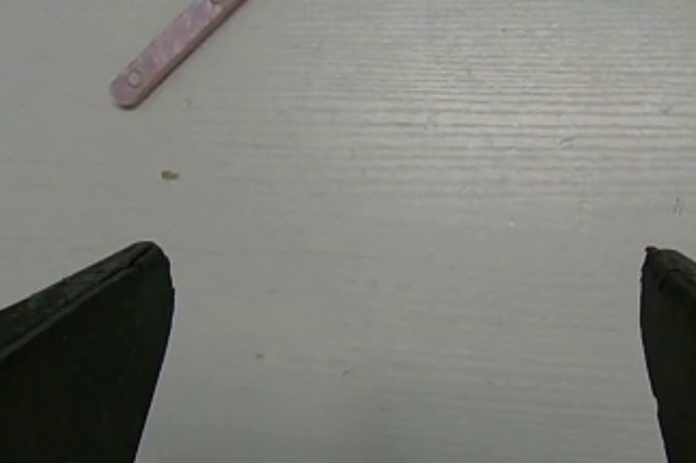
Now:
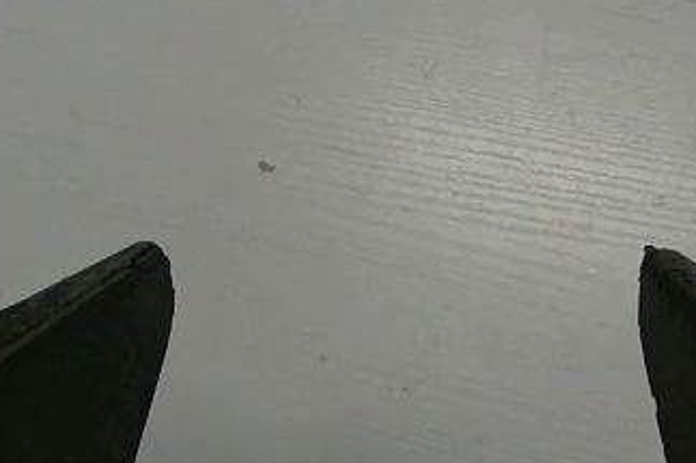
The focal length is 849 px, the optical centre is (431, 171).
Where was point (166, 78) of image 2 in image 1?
[51, 102]
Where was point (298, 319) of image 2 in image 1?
[228, 322]
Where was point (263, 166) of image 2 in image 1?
[167, 175]
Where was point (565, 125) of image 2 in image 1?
[463, 82]
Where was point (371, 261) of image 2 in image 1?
[291, 252]
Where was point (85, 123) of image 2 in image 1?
out of view
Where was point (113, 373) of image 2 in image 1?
on the gripper
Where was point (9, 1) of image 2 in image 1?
out of view
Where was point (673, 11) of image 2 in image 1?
out of view
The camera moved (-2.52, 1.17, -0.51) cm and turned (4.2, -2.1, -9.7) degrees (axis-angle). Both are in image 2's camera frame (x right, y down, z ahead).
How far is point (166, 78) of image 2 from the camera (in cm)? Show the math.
Match in image 1: (51, 102)
Lens distortion: small
With the camera's turn undone = (51, 102) rotated by (-4.2, 2.1, 9.7) degrees = (101, 106)
Disparity in x = 101 − 166 = -65 px
Pixels from centre = 101 − 431 = -330 px
Depth = (focal length × move right − pixels from centre × move ahead) ÷ disparity = (849 × (-2.52) − (-330) × (-0.51)) ÷ (-65) = (-2139.48 − 168.3) ÷ (-65) = -2307.78 ÷ (-65) = 35.5 cm
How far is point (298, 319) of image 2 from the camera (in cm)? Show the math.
Match in image 1: (228, 322)
Lens distortion: small
With the camera's turn undone = (228, 322) rotated by (-4.2, 2.1, 9.7) degrees = (230, 351)
Disparity in x = 230 − 298 = -68 px
Pixels from centre = 230 − 431 = -201 px
Depth = (focal length × move right − pixels from centre × move ahead) ÷ disparity = (849 × (-2.52) − (-201) × (-0.51)) ÷ (-68) = (-2139.48 − 102.51) ÷ (-68) = -2241.99 ÷ (-68) = 33.0 cm
